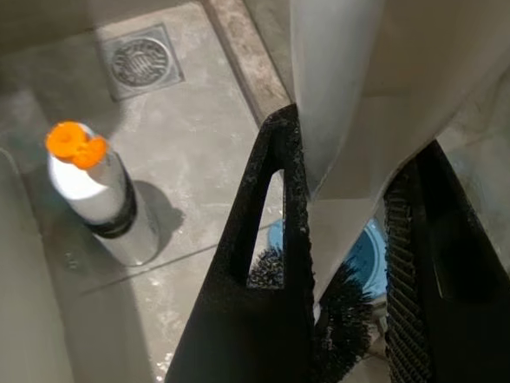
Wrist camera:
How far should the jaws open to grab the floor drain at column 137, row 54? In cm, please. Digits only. 9.5
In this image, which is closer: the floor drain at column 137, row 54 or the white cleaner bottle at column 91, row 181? white cleaner bottle
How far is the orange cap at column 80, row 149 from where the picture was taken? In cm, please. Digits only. 44.0
